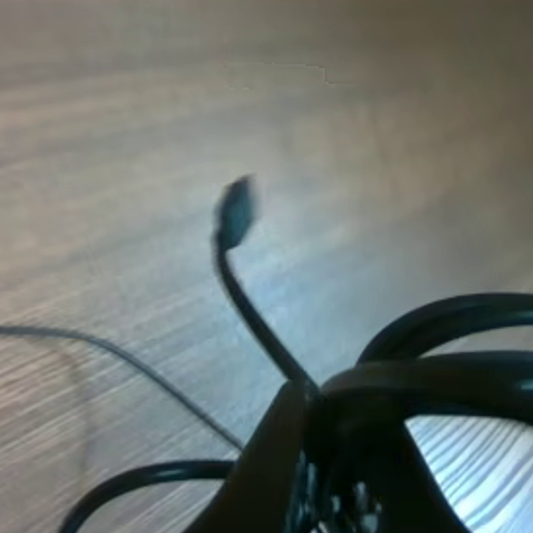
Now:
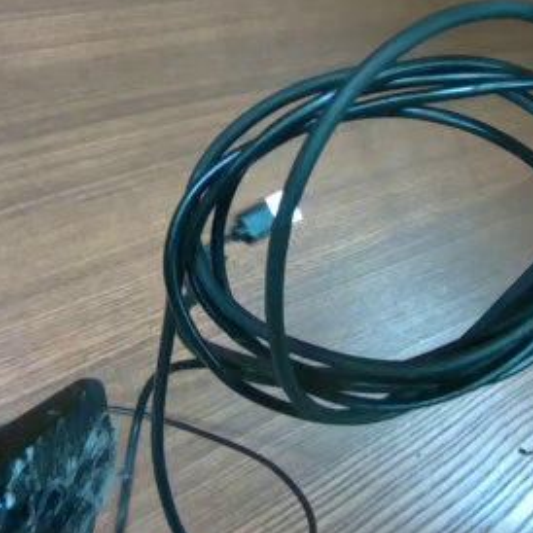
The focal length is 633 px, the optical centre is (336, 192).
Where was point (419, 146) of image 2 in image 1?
[340, 150]
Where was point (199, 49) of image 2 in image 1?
[88, 5]
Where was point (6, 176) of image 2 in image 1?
out of view
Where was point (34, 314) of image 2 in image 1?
out of view
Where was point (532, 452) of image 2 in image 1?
hidden
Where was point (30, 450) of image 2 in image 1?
on the gripper
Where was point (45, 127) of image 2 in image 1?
out of view
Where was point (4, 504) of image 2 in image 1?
on the gripper
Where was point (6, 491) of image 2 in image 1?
on the gripper
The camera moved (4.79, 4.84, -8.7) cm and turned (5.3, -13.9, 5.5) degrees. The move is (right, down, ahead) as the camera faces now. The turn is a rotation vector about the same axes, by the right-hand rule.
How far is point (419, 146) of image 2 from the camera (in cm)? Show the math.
Same point in image 1: (340, 150)
Lens distortion: small
Without the rotation = (340, 150) rotated by (-5.3, 13.9, -5.5) degrees = (495, 201)
Parallax in x = 495 - 419 = 76 px
Pixels from centre = 495 - 336 = 159 px
Depth = (focal length * move right - pixels from centre * move ahead) / parallax = (633 * 4.79 - 159 * (-8.7)) / 76 = (3032.07 - (-1383.3)) / 76 = 4415.37 / 76 = 58.1 cm
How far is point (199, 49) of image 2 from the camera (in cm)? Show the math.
Same point in image 1: (88, 5)
Lens distortion: small
Without the rotation = (88, 5) rotated by (-5.3, 13.9, -5.5) degrees = (243, 92)
Parallax in x = 243 - 199 = 44 px
Pixels from centre = 243 - 336 = -93 px
Depth = (focal length * move right - pixels from centre * move ahead) / parallax = (633 * 4.79 - (-93) * (-8.7)) / 44 = (3032.07 - 809.1) / 44 = 2222.97 / 44 = 50.5 cm
